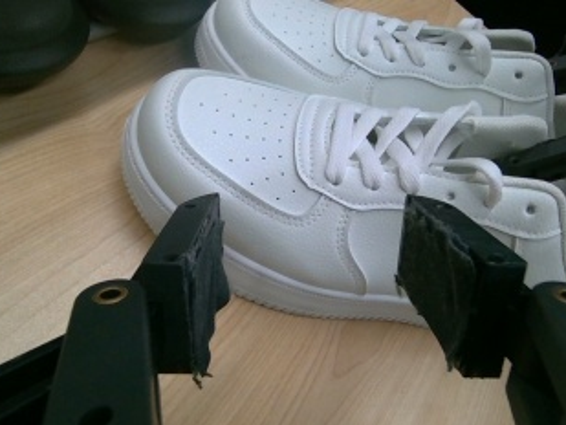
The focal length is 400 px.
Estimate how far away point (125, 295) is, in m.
0.071
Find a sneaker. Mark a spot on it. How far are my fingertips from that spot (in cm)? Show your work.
Where the fingertips would meet: pixel (308, 226), depth ≈ 11.2 cm
Sneaker: pixel (312, 160), depth ≈ 17.2 cm
Ahead = object depth - fingertip depth = 17.2 - 11.2 = 6.0 cm
Right of the fingertips ≈ 0.7 cm
Down from the fingertips ≈ -2.8 cm
Distance = √(ahead² + right² + down²) = √(6.0² + 0.7² + (-2.8)²) = 6.7 cm
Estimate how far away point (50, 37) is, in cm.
18.8
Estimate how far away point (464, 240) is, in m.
0.080
